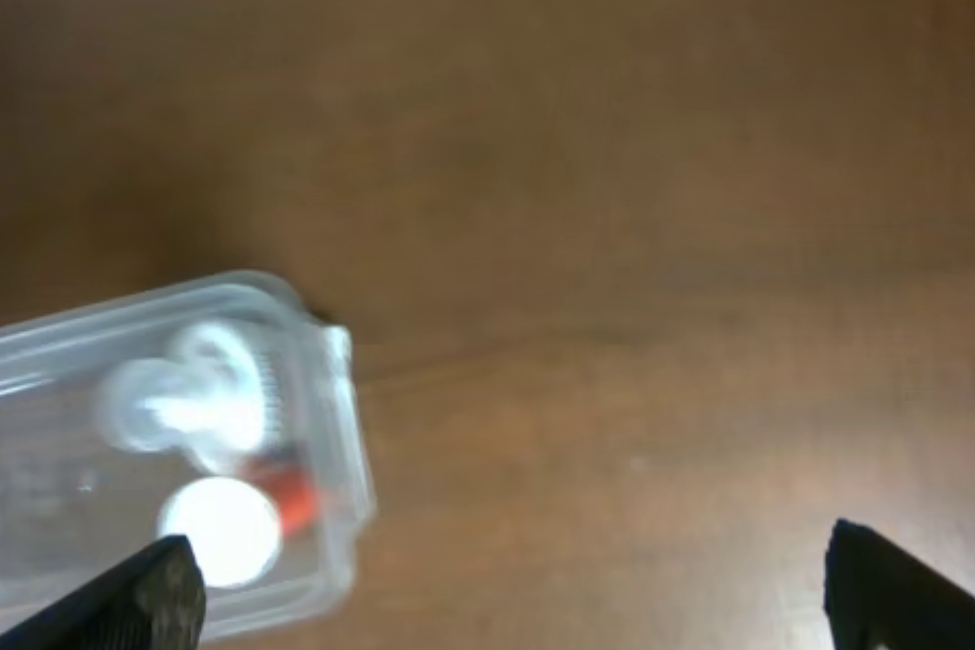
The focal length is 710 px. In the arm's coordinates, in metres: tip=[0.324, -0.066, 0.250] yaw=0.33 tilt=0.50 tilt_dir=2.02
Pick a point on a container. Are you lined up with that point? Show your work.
Container: at (7, 449)
Where the gripper would land: (520, 422)
Error right in the picture ≈ -0.277 m
Error up in the picture ≈ -0.019 m
Picture right, in the arm's axes = (cos(yaw), sin(yaw)) = (cos(0.33), sin(0.33)) = (0.946, 0.324)
Picture up, in the arm's axes = (-sin(yaw), cos(yaw)) = (-0.324, 0.946)
Move = error right × picture right + error up × picture up = -0.277 × (0.946, 0.324) + (-0.019) × (-0.324, 0.946) = (-0.256, -0.108) m
Goal = tip + move = (0.324, -0.066) + (-0.256, -0.108) = (0.068, -0.174) m
Distance to move = √((-0.256)² + (-0.108)²) = 0.278 m
Lined up (within 0.02 m)? 0.278 ≥ 0.02, so no
